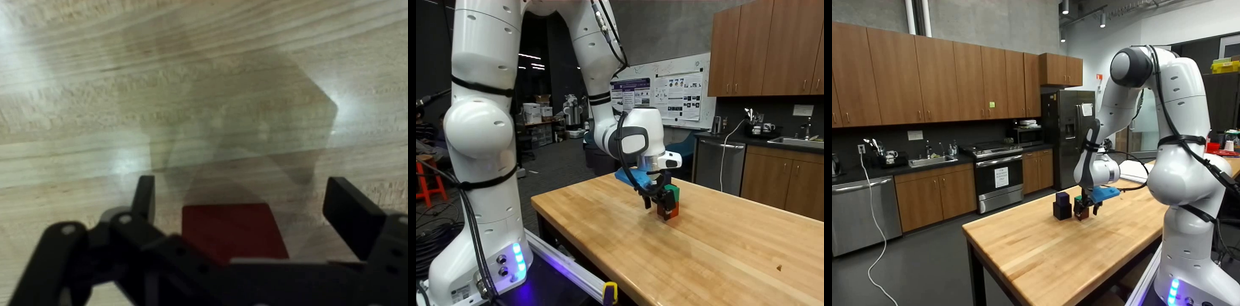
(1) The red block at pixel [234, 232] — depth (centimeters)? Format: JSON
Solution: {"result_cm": 16.0}
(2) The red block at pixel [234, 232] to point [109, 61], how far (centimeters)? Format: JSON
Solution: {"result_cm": 10.3}
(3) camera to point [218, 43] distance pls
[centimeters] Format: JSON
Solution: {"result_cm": 13.6}
